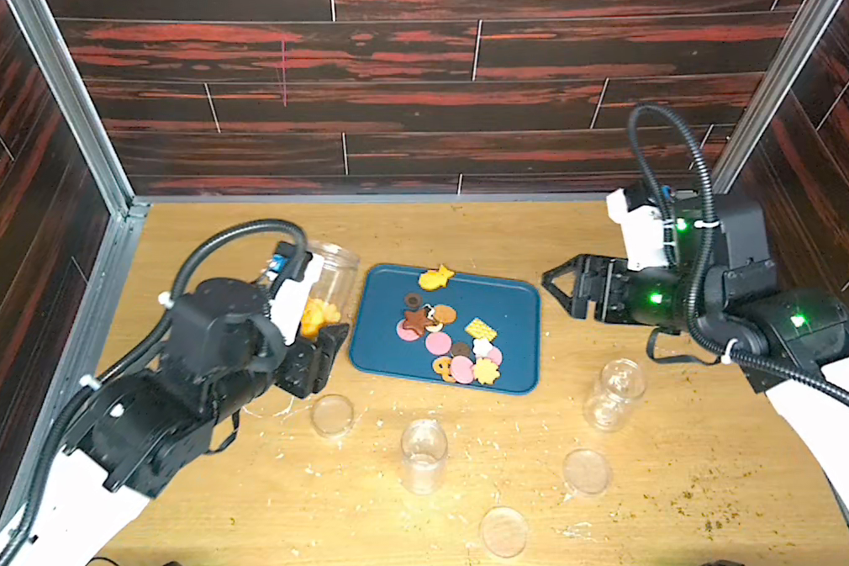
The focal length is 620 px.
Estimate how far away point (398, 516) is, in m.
0.849
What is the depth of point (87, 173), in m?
1.149
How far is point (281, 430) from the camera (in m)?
0.928
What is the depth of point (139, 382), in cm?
48.9
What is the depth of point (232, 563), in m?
0.812
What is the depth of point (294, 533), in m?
0.839
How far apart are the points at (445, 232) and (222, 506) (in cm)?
60.9
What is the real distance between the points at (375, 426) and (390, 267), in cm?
30.3
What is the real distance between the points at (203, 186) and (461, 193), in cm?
52.2
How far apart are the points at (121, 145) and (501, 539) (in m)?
0.943
